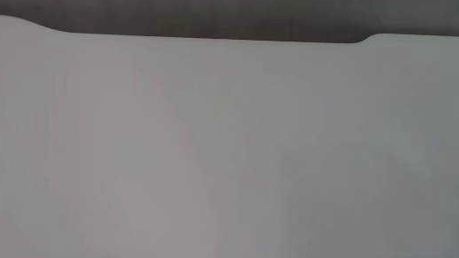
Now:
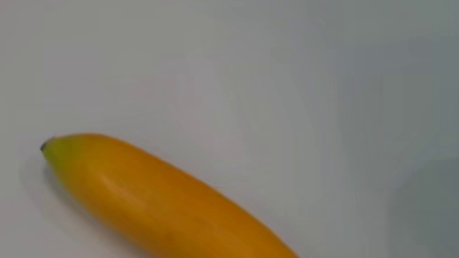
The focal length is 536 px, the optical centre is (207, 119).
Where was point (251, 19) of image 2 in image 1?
[221, 149]
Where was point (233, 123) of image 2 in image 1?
[218, 246]
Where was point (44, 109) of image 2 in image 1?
[44, 246]
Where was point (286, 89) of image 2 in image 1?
[260, 211]
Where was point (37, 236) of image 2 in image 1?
out of view
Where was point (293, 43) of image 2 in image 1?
[260, 169]
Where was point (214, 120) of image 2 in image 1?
[201, 245]
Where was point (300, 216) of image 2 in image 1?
out of view
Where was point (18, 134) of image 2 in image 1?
out of view
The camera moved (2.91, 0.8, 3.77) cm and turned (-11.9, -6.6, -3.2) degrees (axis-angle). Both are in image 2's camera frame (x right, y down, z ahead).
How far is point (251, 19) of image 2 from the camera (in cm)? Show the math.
In image 1: (221, 149)
Lens distortion: small
With the camera's turn undone = (221, 149) rotated by (11.9, 6.6, 3.2) degrees = (285, 39)
Disparity in x = 285 - 251 = 34 px
Pixels from centre = 285 - 207 = 78 px
Depth = (focal length * move right - pixels from centre * move ahead) / disparity = (536 * 2.91 - 78 * 3.77) / 34 = (1559.76 - 294.06) / 34 = 1265.7 / 34 = 37.2 cm
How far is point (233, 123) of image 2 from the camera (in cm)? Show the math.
In image 1: (218, 246)
Lens distortion: small
With the camera's turn undone = (218, 246) rotated by (11.9, 6.6, 3.2) degrees = (275, 135)
Disparity in x = 275 - 233 = 42 px
Pixels from centre = 275 - 207 = 68 px
Depth = (focal length * move right - pixels from centre * move ahead) / disparity = (536 * 2.91 - 68 * 3.77) / 42 = (1559.76 - 256.36) / 42 = 1303.4 / 42 = 31.0 cm
